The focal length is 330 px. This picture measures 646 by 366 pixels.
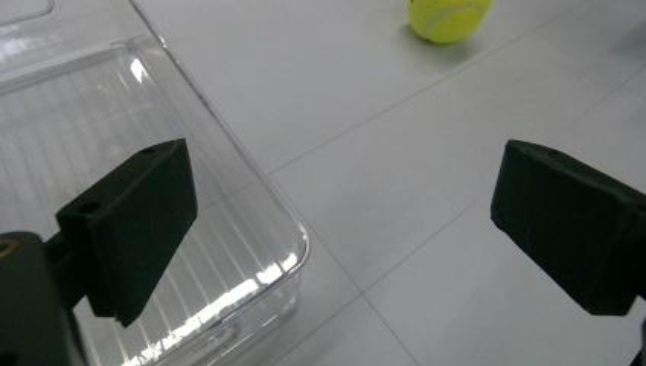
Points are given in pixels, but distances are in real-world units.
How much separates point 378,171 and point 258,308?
114 millimetres

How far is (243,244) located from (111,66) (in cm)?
18.3

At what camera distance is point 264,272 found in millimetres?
177

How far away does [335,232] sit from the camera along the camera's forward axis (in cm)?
19.4

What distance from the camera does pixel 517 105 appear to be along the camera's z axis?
269 mm

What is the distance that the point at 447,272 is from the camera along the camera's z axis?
187mm

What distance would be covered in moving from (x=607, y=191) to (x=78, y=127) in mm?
268

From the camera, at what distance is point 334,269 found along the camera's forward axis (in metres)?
0.18

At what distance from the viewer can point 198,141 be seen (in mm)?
220

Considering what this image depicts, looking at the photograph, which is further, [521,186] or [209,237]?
[209,237]

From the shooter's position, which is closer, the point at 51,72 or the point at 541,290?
the point at 541,290

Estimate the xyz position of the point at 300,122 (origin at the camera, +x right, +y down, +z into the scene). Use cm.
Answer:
(-1.6, -4.3, 23.7)

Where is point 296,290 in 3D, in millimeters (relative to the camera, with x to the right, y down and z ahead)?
(-14, 56, 173)

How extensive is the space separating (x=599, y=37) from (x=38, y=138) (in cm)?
49.3

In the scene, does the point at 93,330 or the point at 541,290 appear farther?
the point at 541,290

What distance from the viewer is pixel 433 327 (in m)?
0.17

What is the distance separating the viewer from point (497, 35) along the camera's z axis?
0.32 m

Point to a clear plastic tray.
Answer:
(221, 119)
